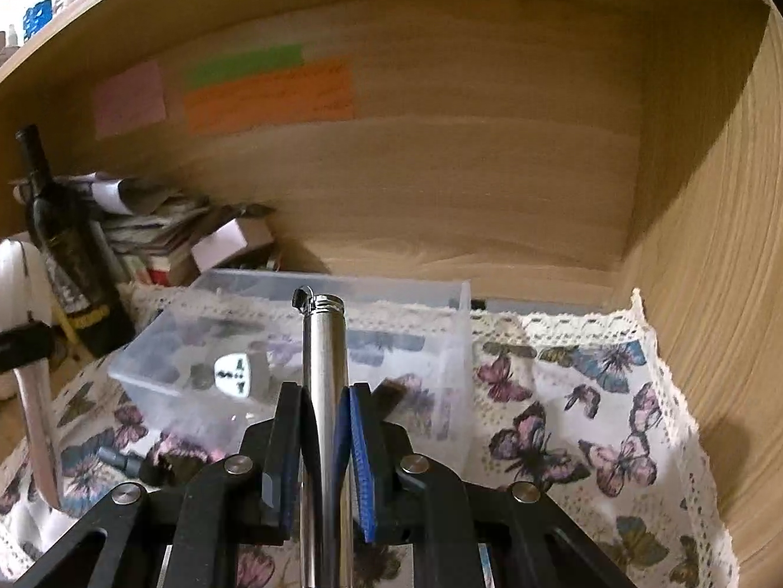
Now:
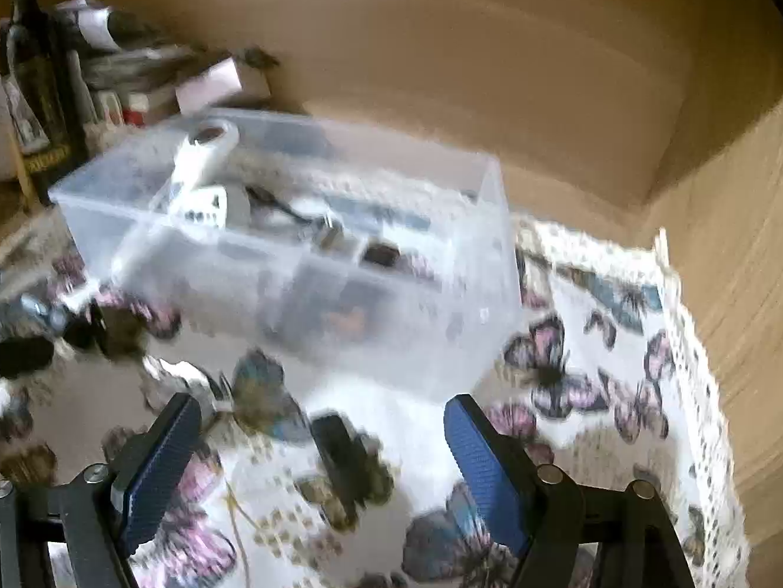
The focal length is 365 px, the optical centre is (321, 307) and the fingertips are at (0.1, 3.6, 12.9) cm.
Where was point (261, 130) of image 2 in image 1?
[271, 285]
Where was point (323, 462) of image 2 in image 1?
[347, 554]
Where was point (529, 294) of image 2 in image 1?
[514, 389]
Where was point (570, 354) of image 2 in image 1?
[550, 435]
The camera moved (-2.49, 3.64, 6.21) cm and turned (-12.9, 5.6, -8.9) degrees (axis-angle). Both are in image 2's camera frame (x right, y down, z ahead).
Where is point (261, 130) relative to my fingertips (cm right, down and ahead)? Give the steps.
Same point in image 1: (271, 285)
Lens distortion: too large to triangulate
Depth: about 27.4 cm
Right of the camera: about -4.9 cm
Down from the camera: about -14.7 cm
Offset = (right, down, depth) - fingertips = (-4.9, -14.7, 27.4) - (0.1, 3.6, 12.9) = (-5.0, -18.3, 14.5) cm
Between the fingers? no
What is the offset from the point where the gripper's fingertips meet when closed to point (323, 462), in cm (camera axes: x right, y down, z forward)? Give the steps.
Same point in image 1: (347, 554)
Lens distortion: noticeable, but triangulation still works here
Without the rotation = (347, 554) rotated by (12.9, -5.6, 8.9) degrees = (282, 447)
Parallax in x = 282 - 323 = -41 px
Pixels from centre = 282 - 321 = -39 px
Depth = (focal length * move right - pixels from centre * move ahead) / parallax = (365 * (-2.49) - (-39) * 6.21) / (-41) = (-908.85 - (-242.19)) / (-41) = -666.66 / (-41) = 16.3 cm
Right of the camera: about 0.1 cm
Down from the camera: about 7.4 cm
Offset = (right, down, depth) - fingertips = (0.1, 7.4, 16.3) - (0.1, 3.6, 12.9) = (0.0, 3.8, 3.4) cm
Between the fingers? no
